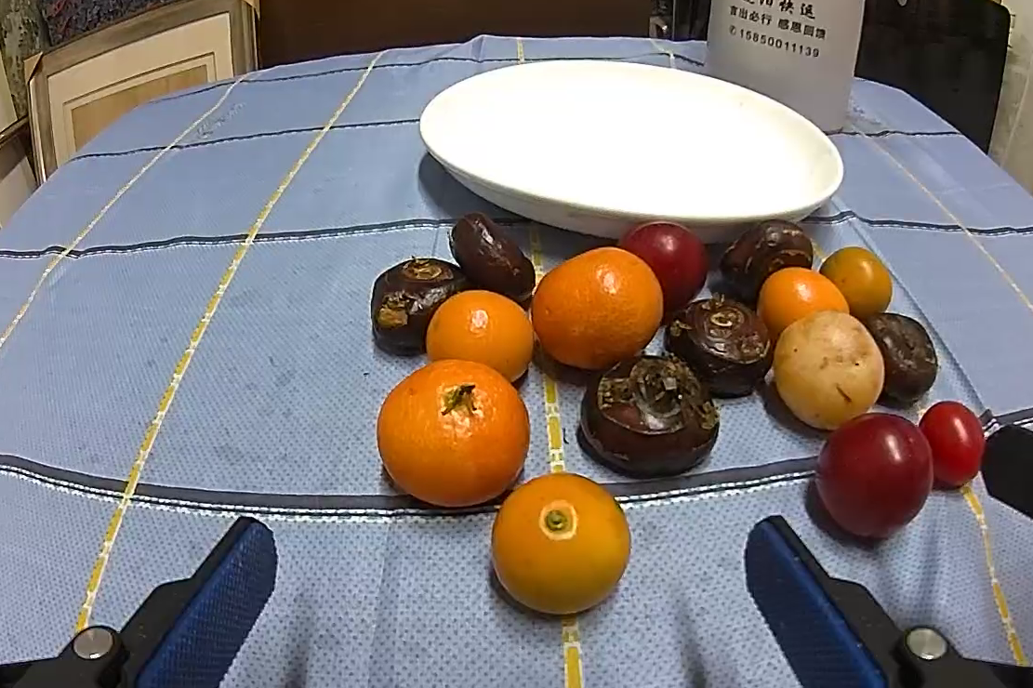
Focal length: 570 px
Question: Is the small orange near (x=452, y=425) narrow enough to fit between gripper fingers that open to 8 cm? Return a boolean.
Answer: True

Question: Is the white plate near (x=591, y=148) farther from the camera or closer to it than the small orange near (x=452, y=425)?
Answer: farther

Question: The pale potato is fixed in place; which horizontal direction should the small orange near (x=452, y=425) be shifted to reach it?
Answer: right

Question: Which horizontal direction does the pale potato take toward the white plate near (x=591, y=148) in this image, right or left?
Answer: left

